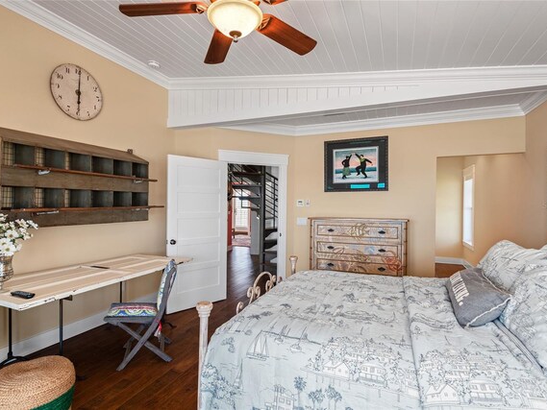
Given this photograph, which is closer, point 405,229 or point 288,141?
point 405,229

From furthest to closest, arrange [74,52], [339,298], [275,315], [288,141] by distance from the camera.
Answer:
1. [288,141]
2. [74,52]
3. [339,298]
4. [275,315]

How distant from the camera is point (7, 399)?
1509mm

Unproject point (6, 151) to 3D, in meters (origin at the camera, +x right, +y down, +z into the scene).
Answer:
(-2.03, -0.41, 2.29)

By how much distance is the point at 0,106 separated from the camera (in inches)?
92.0

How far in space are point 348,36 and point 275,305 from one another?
2.16 metres

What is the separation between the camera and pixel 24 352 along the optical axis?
2.52 metres

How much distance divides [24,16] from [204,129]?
2.14 metres

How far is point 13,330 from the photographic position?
2.46 meters

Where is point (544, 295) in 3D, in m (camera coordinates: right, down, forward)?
(1.32, 0.44, 1.50)

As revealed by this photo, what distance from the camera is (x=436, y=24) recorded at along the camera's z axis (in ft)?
7.36

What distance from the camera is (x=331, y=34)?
2.45 metres

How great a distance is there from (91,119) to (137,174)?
724 mm

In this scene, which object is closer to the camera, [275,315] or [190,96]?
[275,315]

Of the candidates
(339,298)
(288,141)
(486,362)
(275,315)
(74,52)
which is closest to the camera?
(486,362)

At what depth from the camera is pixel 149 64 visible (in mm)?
3309

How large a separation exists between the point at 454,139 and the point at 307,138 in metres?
2.02

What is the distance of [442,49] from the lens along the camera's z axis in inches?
99.8

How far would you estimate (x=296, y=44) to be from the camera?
1957 mm

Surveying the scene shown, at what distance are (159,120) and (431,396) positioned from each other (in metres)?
3.78

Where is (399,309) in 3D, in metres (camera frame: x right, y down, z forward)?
(0.82, 0.68, 2.00)

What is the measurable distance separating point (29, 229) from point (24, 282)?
54cm

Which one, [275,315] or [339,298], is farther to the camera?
[339,298]
